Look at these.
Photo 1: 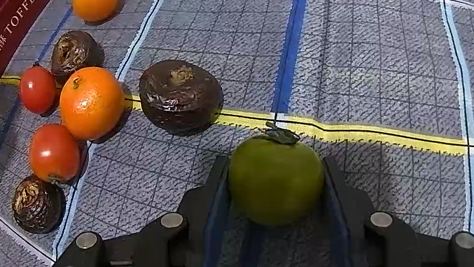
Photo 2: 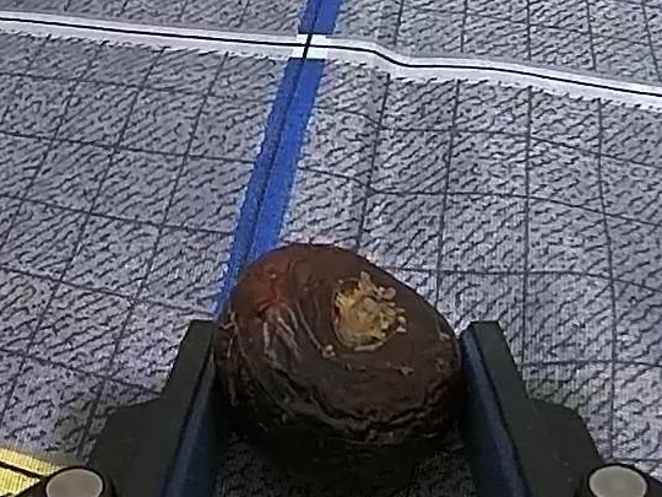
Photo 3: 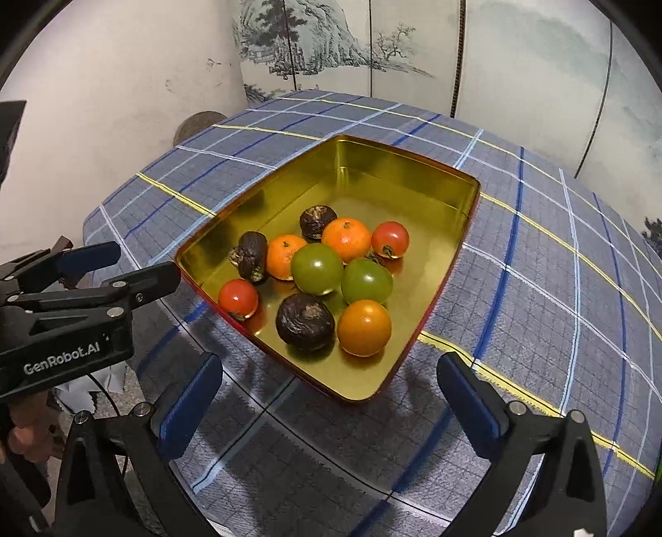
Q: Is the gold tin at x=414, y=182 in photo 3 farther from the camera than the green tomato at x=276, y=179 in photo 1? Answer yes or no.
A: yes
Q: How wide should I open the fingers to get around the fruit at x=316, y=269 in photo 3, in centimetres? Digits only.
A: 3.5
